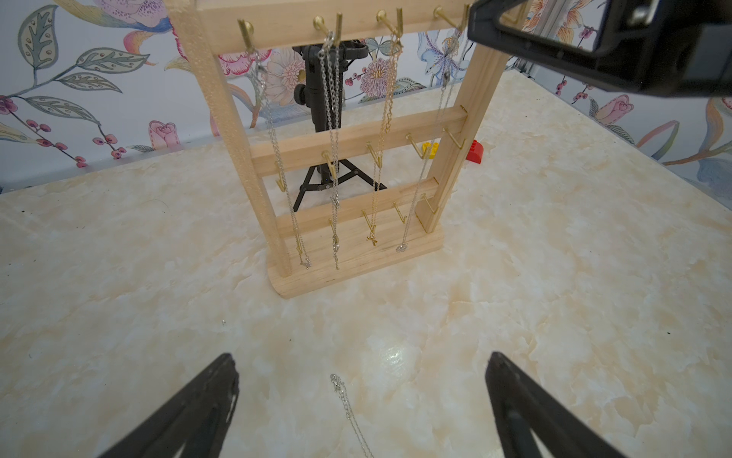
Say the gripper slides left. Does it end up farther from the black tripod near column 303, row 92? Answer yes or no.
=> no
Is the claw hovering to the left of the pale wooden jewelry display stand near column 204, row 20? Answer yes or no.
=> no
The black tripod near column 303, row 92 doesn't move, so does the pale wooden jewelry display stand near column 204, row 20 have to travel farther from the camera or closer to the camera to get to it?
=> farther
